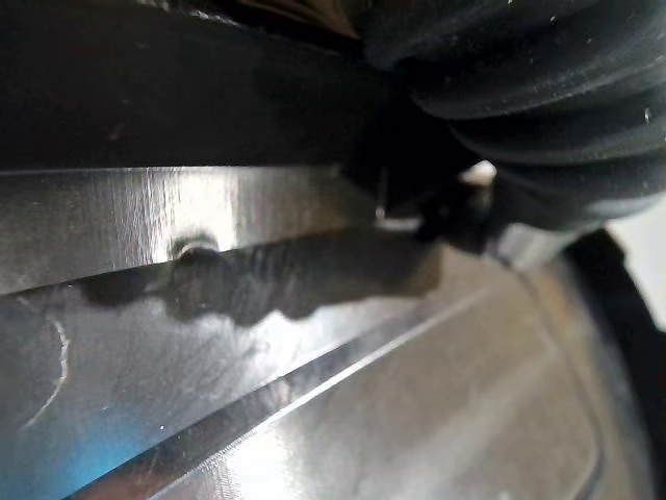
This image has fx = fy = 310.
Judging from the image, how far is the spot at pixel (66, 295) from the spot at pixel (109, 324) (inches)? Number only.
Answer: 0.5
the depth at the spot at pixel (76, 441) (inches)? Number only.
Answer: 2.9
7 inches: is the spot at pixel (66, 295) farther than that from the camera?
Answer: no
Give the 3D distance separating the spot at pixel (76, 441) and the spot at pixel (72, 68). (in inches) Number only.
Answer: 3.2
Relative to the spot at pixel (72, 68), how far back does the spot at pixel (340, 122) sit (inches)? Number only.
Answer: 1.0
